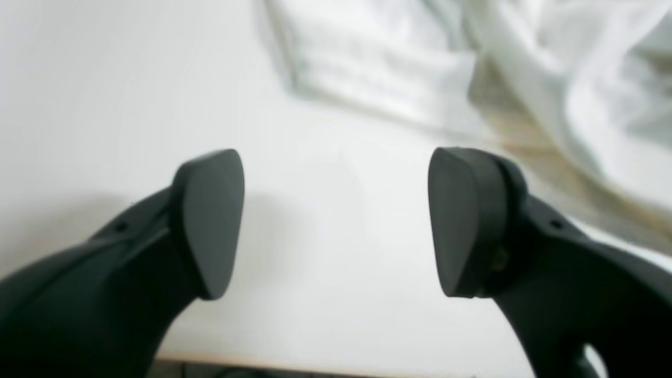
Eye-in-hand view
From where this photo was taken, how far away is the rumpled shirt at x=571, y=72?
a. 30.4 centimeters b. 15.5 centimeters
b
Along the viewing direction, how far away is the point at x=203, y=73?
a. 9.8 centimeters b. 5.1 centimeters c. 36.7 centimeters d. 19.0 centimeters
d
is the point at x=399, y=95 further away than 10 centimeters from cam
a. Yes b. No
a
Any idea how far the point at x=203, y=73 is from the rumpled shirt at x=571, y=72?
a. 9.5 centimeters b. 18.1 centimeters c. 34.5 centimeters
b
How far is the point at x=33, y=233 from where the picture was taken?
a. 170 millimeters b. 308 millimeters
a
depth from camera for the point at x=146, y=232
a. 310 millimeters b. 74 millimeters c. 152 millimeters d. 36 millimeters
b
